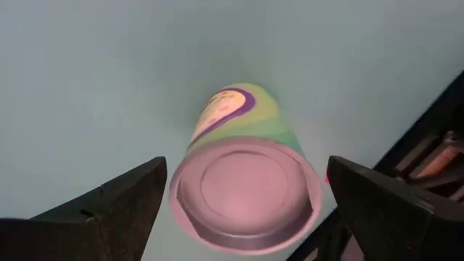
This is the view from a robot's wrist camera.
Query: how much do we translate the arm in the plane perpendicular to the gripper's axis to target the green-and-purple can located at column 243, row 184
I need it in cm.
Result: 0.5 cm to the left and 0.4 cm down.
